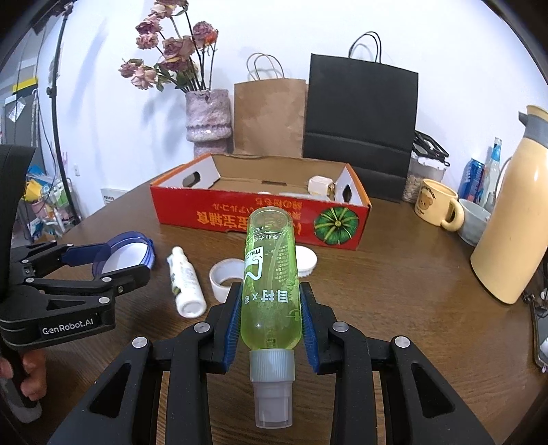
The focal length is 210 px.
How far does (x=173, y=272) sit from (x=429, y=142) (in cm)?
61.0

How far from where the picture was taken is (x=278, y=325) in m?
0.09

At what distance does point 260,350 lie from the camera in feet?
0.28

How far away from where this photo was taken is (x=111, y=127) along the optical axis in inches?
27.52

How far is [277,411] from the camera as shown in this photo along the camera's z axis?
6.6 cm

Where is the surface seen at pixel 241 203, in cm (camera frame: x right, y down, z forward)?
(-3.7, -3.7, 27.0)

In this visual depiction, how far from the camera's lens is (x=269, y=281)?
10.2cm

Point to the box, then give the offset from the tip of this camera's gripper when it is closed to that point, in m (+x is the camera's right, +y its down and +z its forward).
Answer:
(239, 206), offset (-0.042, -0.069, 0.144)

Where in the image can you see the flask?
(510,219)

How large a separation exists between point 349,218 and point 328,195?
0.18 m

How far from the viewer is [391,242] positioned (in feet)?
0.97

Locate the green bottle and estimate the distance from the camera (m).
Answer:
(270, 274), 0.104 m

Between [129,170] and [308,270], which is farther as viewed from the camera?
[129,170]

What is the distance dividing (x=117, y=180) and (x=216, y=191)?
37.99 inches

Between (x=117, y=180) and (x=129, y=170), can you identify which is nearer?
(x=129, y=170)

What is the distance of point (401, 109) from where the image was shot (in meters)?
0.33

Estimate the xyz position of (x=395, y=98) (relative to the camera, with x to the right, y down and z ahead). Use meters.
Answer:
(0.264, -0.285, 0.322)

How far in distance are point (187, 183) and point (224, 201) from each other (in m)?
0.15

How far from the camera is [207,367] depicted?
0.207 ft

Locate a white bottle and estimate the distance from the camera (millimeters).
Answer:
(186, 282), 185 millimeters

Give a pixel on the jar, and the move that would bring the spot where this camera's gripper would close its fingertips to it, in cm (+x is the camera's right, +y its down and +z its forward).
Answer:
(125, 251), offset (-14.6, -1.7, 4.3)

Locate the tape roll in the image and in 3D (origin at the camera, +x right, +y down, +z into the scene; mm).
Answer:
(224, 275), at (-50, 47, 220)

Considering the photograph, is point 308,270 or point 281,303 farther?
point 308,270
